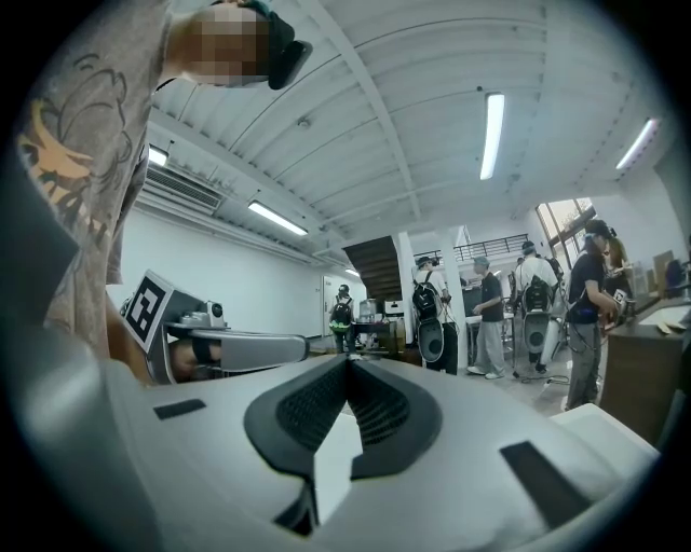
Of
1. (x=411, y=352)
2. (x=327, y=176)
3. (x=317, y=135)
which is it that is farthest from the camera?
(x=411, y=352)

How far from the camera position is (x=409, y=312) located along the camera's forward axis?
9.785 feet

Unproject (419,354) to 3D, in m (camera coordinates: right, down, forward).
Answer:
(1.244, 1.358, 2.452)

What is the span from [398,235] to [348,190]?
60.63 inches

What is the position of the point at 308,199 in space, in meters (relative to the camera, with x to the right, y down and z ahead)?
(-0.619, -1.228, 2.537)

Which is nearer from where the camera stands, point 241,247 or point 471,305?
point 471,305

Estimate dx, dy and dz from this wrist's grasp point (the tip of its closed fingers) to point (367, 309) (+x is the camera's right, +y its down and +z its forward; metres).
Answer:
(0.574, 0.880, 4.009)

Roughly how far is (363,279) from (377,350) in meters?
2.46

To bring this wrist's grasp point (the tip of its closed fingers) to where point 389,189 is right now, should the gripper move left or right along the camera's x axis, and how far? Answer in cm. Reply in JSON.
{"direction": "right", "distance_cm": 68.7}

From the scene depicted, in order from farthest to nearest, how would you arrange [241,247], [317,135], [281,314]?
[281,314] > [241,247] > [317,135]

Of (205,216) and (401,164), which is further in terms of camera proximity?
(205,216)

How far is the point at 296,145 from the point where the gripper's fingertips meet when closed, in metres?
2.15

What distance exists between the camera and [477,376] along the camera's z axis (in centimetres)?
163.7

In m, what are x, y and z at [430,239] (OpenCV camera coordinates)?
(3.661, -1.471, 6.524)

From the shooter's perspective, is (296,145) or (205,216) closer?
(296,145)

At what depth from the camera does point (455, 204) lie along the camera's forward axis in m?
2.61

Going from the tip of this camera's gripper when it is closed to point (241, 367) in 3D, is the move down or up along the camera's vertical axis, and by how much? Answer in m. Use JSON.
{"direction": "down", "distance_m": 0.032}

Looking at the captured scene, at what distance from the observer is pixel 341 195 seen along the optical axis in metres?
2.48

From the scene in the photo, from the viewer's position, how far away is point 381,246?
13.007 feet

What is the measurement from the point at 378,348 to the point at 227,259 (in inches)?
135.30

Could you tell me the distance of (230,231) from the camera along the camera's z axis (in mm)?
2553

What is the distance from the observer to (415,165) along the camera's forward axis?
1.86m

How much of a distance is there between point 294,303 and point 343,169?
345.5 cm

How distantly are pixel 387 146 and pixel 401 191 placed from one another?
902mm

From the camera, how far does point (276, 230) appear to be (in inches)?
133.12

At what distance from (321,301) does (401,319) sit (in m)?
2.81

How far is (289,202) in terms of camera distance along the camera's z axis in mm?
2333
